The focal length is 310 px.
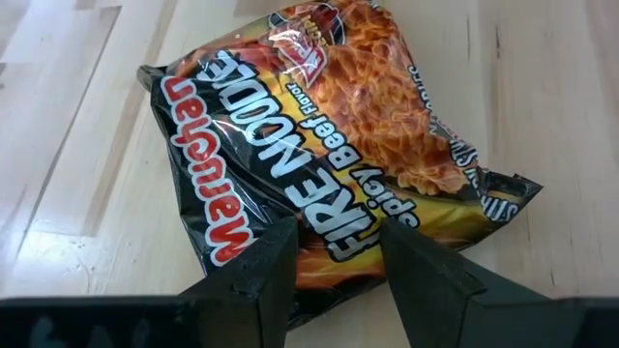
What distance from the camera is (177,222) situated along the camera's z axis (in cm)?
13.0

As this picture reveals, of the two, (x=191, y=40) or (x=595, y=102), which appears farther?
(x=191, y=40)

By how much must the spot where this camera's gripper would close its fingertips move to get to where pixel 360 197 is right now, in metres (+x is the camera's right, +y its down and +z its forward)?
(0.006, -0.012, -0.007)

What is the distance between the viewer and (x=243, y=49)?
0.392 ft

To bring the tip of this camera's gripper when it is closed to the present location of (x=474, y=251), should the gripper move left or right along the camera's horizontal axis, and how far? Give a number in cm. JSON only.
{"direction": "right", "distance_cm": 4.4}

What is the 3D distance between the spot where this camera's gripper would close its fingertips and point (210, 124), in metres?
0.060

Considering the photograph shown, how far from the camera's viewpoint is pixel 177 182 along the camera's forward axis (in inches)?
4.27

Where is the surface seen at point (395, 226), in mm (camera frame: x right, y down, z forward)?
(25, 15, 96)

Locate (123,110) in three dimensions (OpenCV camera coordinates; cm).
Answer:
(-9.5, -3.3, 15.6)

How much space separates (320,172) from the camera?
104 millimetres

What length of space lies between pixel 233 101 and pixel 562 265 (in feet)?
0.397

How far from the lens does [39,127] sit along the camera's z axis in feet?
0.541

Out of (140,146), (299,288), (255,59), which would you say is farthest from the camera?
(140,146)

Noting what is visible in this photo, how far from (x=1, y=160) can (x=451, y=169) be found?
0.715 ft

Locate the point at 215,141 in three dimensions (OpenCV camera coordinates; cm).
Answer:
(-3.4, -1.2, 10.9)

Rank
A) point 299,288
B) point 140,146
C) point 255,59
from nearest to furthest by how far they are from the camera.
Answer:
point 299,288 < point 255,59 < point 140,146

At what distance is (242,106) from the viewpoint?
0.112m

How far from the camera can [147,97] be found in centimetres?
15.5

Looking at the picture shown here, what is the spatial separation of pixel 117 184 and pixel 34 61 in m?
0.110

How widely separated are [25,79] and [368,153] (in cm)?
20.4

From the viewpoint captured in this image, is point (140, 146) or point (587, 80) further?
point (140, 146)

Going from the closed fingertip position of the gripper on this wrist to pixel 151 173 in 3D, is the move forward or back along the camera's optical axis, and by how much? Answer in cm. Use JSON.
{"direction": "forward", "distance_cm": 3.1}

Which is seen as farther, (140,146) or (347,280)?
(140,146)

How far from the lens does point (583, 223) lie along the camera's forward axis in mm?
99

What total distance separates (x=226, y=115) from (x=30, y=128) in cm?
13.3

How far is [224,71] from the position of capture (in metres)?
0.117

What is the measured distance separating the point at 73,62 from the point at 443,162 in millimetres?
202
